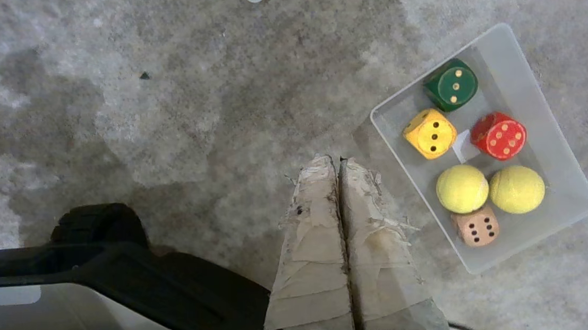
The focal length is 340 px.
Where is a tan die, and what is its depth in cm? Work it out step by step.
Location: (476, 226)
Edges: (458, 233), (498, 222)
Apparent size = sqrt((498 - 458)**2 + (233 - 222)**2) = 41 px
Physical size ~ 5.4 cm
Depth = focal length * physical size / apparent size = 340 * 5.4 / 41 = 44.8 cm
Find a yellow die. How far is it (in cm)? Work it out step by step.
Location: (429, 133)
Edges: (416, 149), (446, 118)
Apparent size = sqrt((446 - 416)**2 + (149 - 118)**2) = 43 px
Physical size ~ 5.1 cm
Depth = focal length * physical size / apparent size = 340 * 5.1 / 43 = 40.3 cm
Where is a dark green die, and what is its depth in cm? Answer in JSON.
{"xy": [450, 85], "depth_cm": 40.2}
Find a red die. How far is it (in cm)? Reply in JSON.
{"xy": [499, 136], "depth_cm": 42.3}
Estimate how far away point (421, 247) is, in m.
0.520
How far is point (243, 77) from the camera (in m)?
0.460
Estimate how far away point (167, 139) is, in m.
0.490
